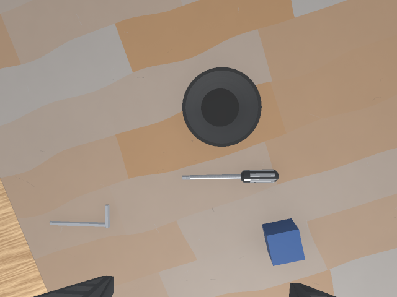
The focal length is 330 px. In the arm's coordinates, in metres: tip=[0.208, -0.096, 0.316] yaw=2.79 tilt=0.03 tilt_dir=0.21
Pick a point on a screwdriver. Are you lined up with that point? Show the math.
Screwdriver: at (243, 176)
Going straight down, the gripper lands at: (210, 161)
Error right in the picture ≈ 0.038 m
Error up in the picture ≈ -0.015 m
Picture right, in the arm's axes = (cos(yaw), sin(yaw)) = (cos(2.79), sin(2.79)) = (-0.939, 0.344)
Picture up, in the arm's axes = (-sin(yaw), cos(yaw)) = (-0.344, -0.939)
Move = error right * picture right + error up * picture up = 0.038 * (-0.939, 0.344) + (-0.015) * (-0.344, -0.939) = (-0.031, 0.027) m
Goal = tip + move = (0.208, -0.096) + (-0.031, 0.027) = (0.177, -0.069) m
Distance to move = sqrt((-0.031)^2 + 0.027^2) = 0.041 m
Lined up (within 0.02 m)? 0.041 >= 0.02, so no
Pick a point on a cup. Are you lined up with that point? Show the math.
Cup: at (221, 106)
Going straight down, the gripper lands at: (210, 161)
Error right in the picture ≈ 0.012 m
Error up in the picture ≈ 0.064 m
Picture right, in the arm's axes = (cos(yaw), sin(yaw)) = (cos(2.79), sin(2.79)) = (-0.939, 0.344)
Picture up, in the arm's axes = (-sin(yaw), cos(yaw)) = (-0.344, -0.939)
Move = error right * picture right + error up * picture up = 0.012 * (-0.939, 0.344) + 0.064 * (-0.344, -0.939) = (-0.033, -0.056) m
Goal = tip + move = (0.208, -0.096) + (-0.033, -0.056) = (0.175, -0.152) m
Distance to move = sqrt((-0.033)^2 + (-0.056)^2) = 0.065 m
Lined up (within 0.02 m)? 0.065 >= 0.02, so no
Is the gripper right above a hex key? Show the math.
Hex key: at (86, 224)
Going straight down, the gripper lands at: (210, 161)
Error right in the picture ≈ -0.147 m
Error up in the picture ≈ -0.083 m
Picture right, in the arm's axes = (cos(yaw), sin(yaw)) = (cos(2.79), sin(2.79)) = (-0.939, 0.344)
Picture up, in the arm's axes = (-sin(yaw), cos(yaw)) = (-0.344, -0.939)
Move = error right * picture right + error up * picture up = -0.147 * (-0.939, 0.344) + (-0.083) * (-0.344, -0.939) = (0.167, 0.027) m
Goal = tip + move = (0.208, -0.096) + (0.167, 0.027) = (0.375, -0.069) m
Distance to move = sqrt(0.167^2 + 0.027^2) = 0.169 m
Lined up (within 0.02 m)? 0.169 >= 0.02, so no
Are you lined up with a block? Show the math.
Block: at (283, 242)
Going straight down, the gripper lands at: (210, 161)
Error right in the picture ≈ 0.083 m
Error up in the picture ≈ -0.081 m
Picture right, in the arm's axes = (cos(yaw), sin(yaw)) = (cos(2.79), sin(2.79)) = (-0.939, 0.344)
Picture up, in the arm's axes = (-sin(yaw), cos(yaw)) = (-0.344, -0.939)
Move = error right * picture right + error up * picture up = 0.083 * (-0.939, 0.344) + (-0.081) * (-0.344, -0.939) = (-0.050, 0.105) m
Goal = tip + move = (0.208, -0.096) + (-0.050, 0.105) = (0.158, 0.009) m
Distance to move = sqrt((-0.050)^2 + 0.105^2) = 0.116 m
Lined up (within 0.02 m)? 0.116 >= 0.02, so no
